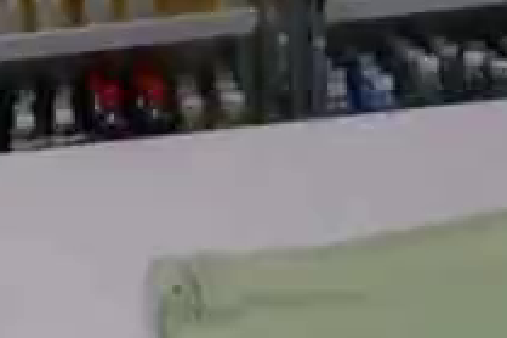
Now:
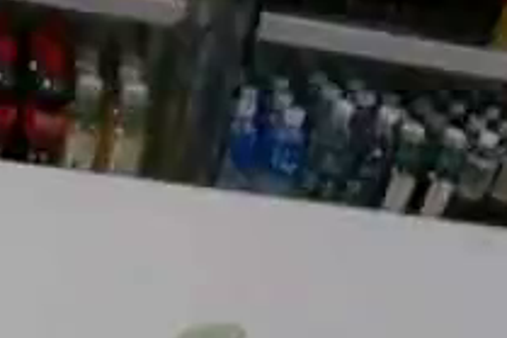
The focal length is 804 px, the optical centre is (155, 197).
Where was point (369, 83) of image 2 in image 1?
[450, 37]
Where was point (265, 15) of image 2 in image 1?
[330, 0]
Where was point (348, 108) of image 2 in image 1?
[432, 62]
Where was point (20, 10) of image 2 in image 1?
[118, 58]
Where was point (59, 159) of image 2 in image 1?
hidden
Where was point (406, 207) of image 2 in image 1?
out of view
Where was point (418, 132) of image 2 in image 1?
out of view
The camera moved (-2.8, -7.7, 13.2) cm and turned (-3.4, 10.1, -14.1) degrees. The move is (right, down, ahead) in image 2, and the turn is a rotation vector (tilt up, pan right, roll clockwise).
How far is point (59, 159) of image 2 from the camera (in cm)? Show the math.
Match in image 1: hidden, so can't triangulate
Depth ~ 128.2 cm
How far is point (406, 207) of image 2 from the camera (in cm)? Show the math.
Match in image 1: out of view, so can't triangulate
Depth ~ 141.9 cm
